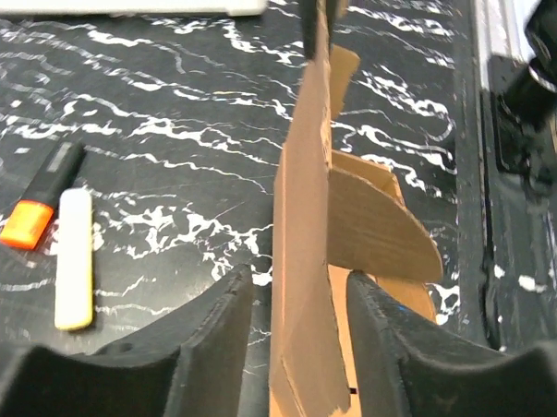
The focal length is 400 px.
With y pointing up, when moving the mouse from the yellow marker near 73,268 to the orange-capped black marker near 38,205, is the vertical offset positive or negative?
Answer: Positive.
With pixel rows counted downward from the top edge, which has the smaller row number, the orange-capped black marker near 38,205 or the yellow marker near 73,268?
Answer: The orange-capped black marker.
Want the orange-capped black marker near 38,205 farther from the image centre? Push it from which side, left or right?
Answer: Right.
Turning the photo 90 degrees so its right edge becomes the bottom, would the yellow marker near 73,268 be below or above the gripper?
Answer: Above.
